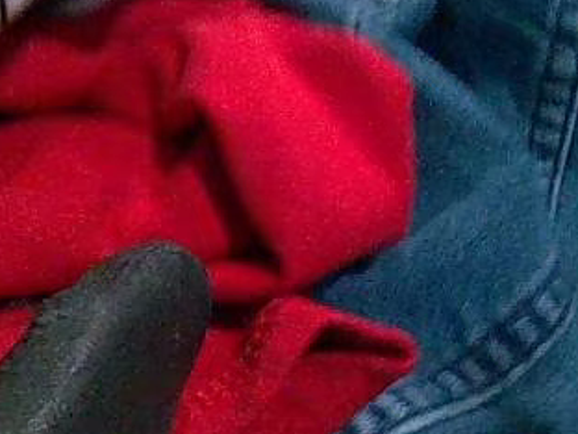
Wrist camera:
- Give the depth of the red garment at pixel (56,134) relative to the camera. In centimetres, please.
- 12.4 cm
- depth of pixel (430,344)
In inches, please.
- 5.2 in
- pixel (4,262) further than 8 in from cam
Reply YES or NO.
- NO
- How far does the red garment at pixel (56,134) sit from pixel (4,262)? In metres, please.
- 0.025 m
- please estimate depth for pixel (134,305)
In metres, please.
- 0.082 m
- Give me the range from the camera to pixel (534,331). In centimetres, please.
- 14.2 cm
